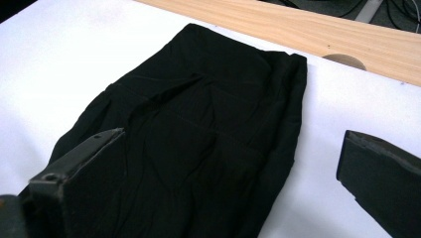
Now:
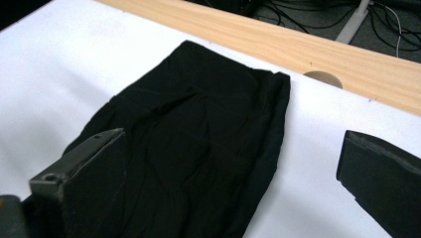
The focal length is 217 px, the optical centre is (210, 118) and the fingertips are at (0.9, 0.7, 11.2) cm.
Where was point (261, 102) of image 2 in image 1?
[274, 87]
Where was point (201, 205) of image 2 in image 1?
[206, 205]
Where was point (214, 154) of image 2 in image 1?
[221, 145]
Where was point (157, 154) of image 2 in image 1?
[156, 146]
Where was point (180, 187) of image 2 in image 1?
[182, 184]
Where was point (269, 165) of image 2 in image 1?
[285, 158]
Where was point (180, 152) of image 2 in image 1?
[182, 144]
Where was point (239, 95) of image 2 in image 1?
[249, 80]
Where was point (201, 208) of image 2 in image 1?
[206, 208]
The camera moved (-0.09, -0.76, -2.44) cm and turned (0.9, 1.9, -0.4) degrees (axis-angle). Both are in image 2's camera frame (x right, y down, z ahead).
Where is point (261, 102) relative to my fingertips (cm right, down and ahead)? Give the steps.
Match in image 1: (274, 87)
Lens distortion: small
Without the rotation = (274, 87) rotated by (-0.9, -1.9, 0.4) degrees = (266, 91)
Shift in y = 91 - 102 = -11 px
Pixels from centre = 91 - 118 = -27 px
Depth = (focal length · move down - pixels from centre · move ahead) / shift = (217 · (-0.76) - (-27) · (-2.44)) / (-11) = (-164.92 - 65.88) / (-11) = -230.8 / (-11) = 21.0 cm
Right of the camera = (x - centre x) · depth / focal length = (261 - 210) · 21.0 / 217 = 4.9 cm
Down from the camera = (y - centre y) · depth / focal length = (102 - 118) · 21.0 / 217 = -1.5 cm
Offset = (right, down, depth) - fingertips = (4.9, -1.5, 21.0) - (0.9, 0.7, 11.2) = (4.0, -2.2, 9.8) cm
Between the fingers? no
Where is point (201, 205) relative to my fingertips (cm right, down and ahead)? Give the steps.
Match in image 1: (206, 205)
Lens distortion: small
Without the rotation = (206, 205) rotated by (-0.9, -1.9, 0.4) degrees = (198, 209)
Shift in y = 209 - 205 = 4 px, too small to triangulate
Estimated depth ≈ 16.5 cm
Right of the camera = (x - centre x) · depth / focal length = (201 - 210) · 16.5 / 217 = -0.7 cm
Down from the camera = (y - centre y) · depth / focal length = (205 - 118) · 16.5 / 217 = 6.6 cm
Offset = (right, down, depth) - fingertips = (-0.7, 6.6, 16.5) - (0.9, 0.7, 11.2) = (-1.6, 5.9, 5.3) cm
Between the fingers? no
